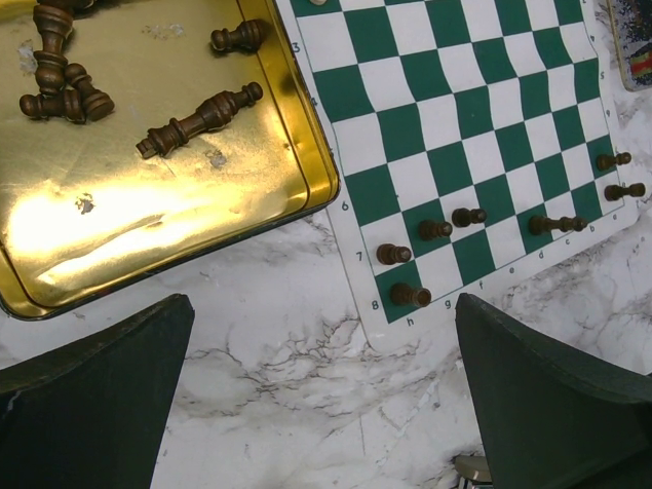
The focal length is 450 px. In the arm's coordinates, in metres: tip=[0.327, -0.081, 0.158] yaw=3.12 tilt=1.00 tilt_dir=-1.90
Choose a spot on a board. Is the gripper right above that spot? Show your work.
Board: pixel (456, 80)
Where the gripper would land: (232, 291)
Gap right in the image ≈ 0.173 m
Gap up in the image ≈ 0.164 m
Image right, in the arm's axes = (cos(yaw), sin(yaw)) = (cos(3.12), sin(3.12)) = (-1.000, 0.022)
Image up, in the arm's axes = (-sin(yaw), cos(yaw)) = (-0.022, -1.000)
Move = gap right * image right + gap up * image up = 0.173 * (-1.000, 0.022) + 0.164 * (-0.022, -1.000) = (-0.177, -0.160) m
Goal = tip + move = (0.327, -0.081) + (-0.177, -0.160) = (0.150, -0.241) m
Distance to move = sqrt((-0.177)^2 + (-0.160)^2) = 0.239 m
Lined up (within 0.02 m)? 0.239 >= 0.02, so no
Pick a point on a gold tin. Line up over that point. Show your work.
Gold tin: pixel (84, 216)
Where the gripper would land: (232, 291)
Gap right in the image ≈ -0.082 m
Gap up in the image ≈ 0.042 m
Image right, in the arm's axes = (cos(yaw), sin(yaw)) = (cos(3.12), sin(3.12)) = (-1.000, 0.022)
Image up, in the arm's axes = (-sin(yaw), cos(yaw)) = (-0.022, -1.000)
Move = gap right * image right + gap up * image up = -0.082 * (-1.000, 0.022) + 0.042 * (-0.022, -1.000) = (0.081, -0.044) m
Goal = tip + move = (0.327, -0.081) + (0.081, -0.044) = (0.408, -0.125) m
Distance to move = sqrt(0.081^2 + (-0.044)^2) = 0.092 m
Lined up already (within 0.02 m)? 0.092 >= 0.02, so no
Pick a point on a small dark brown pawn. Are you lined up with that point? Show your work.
Small dark brown pawn: pixel (408, 296)
Where the gripper would land: (232, 291)
Gap right in the image ≈ 0.118 m
Gap up in the image ≈ -0.004 m
Image right, in the arm's axes = (cos(yaw), sin(yaw)) = (cos(3.12), sin(3.12)) = (-1.000, 0.022)
Image up, in the arm's axes = (-sin(yaw), cos(yaw)) = (-0.022, -1.000)
Move = gap right * image right + gap up * image up = 0.118 * (-1.000, 0.022) + (-0.004) * (-0.022, -1.000) = (-0.118, 0.007) m
Goal = tip + move = (0.327, -0.081) + (-0.118, 0.007) = (0.209, -0.074) m
Distance to move = sqrt((-0.118)^2 + 0.007^2) = 0.118 m
Lined up (within 0.02 m)? 0.118 >= 0.02, so no
